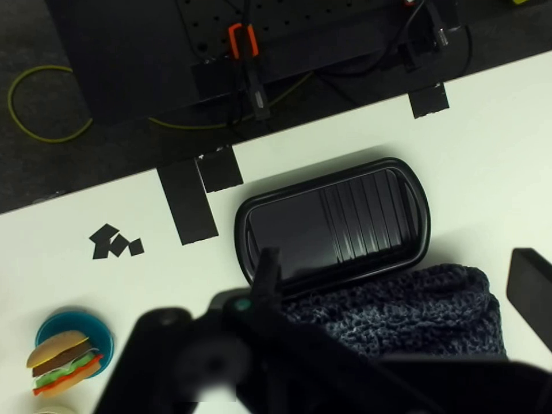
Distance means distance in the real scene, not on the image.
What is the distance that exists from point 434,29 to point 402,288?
0.316 m

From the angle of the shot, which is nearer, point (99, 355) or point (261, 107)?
point (261, 107)

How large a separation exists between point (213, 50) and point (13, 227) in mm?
352

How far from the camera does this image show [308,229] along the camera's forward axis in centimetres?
57.4

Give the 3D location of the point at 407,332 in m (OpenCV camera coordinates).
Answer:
(0.163, 0.155, 0.510)

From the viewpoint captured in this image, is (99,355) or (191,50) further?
(99,355)

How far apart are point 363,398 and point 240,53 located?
1.527 ft

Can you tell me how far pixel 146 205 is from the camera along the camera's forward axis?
57.6 cm

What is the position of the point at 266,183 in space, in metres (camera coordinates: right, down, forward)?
(-0.012, -0.031, 0.568)

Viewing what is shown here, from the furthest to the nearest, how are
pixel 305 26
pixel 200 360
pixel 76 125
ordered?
pixel 76 125 → pixel 305 26 → pixel 200 360

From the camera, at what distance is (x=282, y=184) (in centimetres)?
56.8

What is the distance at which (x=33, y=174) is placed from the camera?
1388mm

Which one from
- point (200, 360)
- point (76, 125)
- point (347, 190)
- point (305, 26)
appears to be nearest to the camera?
point (200, 360)

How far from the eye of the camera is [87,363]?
1.844 ft

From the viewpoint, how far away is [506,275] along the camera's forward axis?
595 millimetres

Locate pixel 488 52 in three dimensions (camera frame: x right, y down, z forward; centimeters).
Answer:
(67.6, -49.2, 129.4)

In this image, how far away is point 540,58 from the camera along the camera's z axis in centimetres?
52.9

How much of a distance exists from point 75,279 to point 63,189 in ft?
2.973

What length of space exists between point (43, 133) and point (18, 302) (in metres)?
0.918

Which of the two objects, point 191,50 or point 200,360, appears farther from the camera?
point 191,50

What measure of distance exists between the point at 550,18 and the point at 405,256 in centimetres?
119.8

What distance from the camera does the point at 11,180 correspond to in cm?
139.2

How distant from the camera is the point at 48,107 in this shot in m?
1.348
